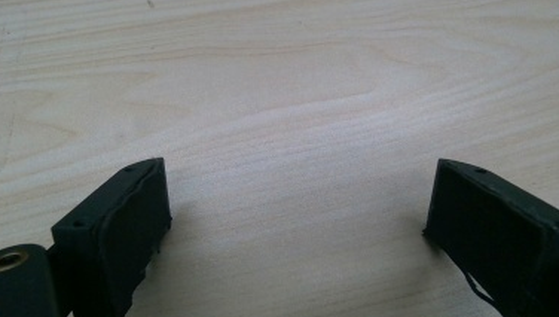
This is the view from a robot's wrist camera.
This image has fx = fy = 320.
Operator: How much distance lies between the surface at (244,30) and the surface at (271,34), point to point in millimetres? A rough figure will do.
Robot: Around 12 mm, point to point.
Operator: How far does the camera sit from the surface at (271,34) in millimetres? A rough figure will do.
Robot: Somewhere near 142 mm.
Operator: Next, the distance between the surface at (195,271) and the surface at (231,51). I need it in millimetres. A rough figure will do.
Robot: It comes to 90 mm.
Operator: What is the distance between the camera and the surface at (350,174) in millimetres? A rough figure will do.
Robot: Somewhere near 111 mm.
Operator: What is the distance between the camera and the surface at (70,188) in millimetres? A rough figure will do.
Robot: It's 107 mm away.
